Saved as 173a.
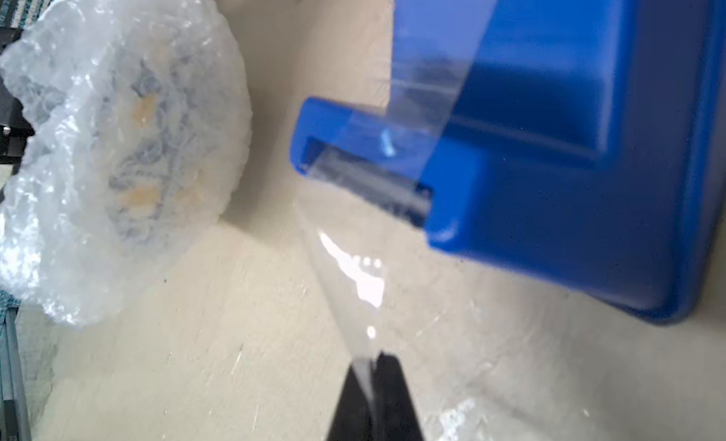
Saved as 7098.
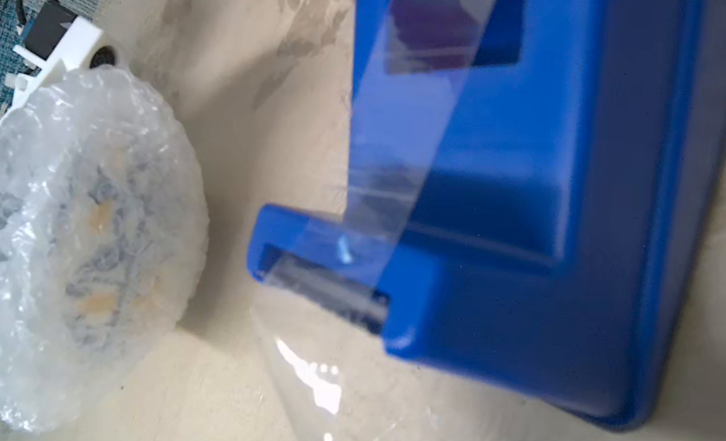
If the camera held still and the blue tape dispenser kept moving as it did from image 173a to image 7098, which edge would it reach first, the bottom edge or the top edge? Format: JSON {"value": "the bottom edge"}
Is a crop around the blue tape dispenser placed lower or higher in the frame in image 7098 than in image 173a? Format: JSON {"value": "lower"}
